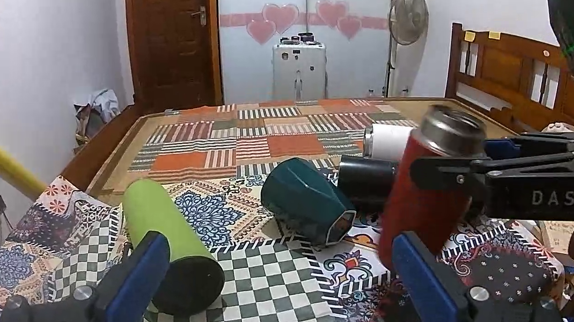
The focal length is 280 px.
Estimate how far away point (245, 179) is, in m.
0.42
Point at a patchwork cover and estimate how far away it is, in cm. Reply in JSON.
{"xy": [263, 139], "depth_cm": 101.8}
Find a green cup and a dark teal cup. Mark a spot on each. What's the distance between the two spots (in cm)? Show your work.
Green cup: at (160, 212), depth ≈ 24.7 cm
Dark teal cup: at (304, 204), depth ≈ 27.2 cm
Gap across the image ≈ 13.8 cm
Depth gap = 27.2 - 24.7 = 2.5 cm
Total distance = √(gap across the image² + depth gap²) = √(13.8² + 2.5²) = 14.0 cm
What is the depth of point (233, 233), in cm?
31.1
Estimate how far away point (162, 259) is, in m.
0.10
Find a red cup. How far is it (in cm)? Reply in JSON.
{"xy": [424, 194], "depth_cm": 16.1}
